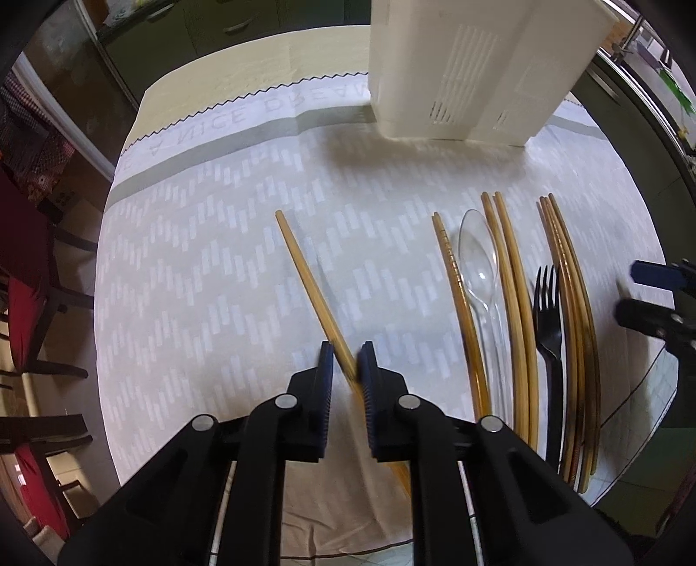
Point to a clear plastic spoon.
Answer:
[479,261]

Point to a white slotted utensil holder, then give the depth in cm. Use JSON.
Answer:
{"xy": [461, 74], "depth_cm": 10.5}

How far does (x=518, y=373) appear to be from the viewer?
12.5 centimetres

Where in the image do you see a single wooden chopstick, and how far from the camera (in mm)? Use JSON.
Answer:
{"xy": [305, 272], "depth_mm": 140}

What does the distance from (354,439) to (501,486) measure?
89 mm

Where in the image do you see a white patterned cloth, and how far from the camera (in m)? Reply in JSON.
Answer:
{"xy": [209, 261], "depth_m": 0.143}

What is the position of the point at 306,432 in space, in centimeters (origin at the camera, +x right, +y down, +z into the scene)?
(-1.1, 4.2, 6.8)

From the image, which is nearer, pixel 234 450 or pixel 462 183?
pixel 234 450

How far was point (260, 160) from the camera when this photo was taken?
0.161 m

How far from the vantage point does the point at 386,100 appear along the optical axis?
133 mm

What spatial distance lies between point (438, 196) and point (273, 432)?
15.3 cm

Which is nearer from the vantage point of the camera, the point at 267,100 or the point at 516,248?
the point at 516,248

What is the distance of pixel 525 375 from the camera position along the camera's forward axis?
0.407 ft

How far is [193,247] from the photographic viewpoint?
0.145 m

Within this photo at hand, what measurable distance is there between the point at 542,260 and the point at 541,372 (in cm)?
7.4

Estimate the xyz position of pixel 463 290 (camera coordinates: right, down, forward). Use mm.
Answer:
(65, 3, 138)

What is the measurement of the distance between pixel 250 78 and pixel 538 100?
0.249 meters

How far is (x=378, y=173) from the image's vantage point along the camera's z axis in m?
0.157

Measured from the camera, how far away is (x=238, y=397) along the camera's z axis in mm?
124

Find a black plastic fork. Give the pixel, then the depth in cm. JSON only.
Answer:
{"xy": [548, 313], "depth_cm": 13.4}

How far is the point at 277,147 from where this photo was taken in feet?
0.535

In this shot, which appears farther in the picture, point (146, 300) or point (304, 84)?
point (304, 84)
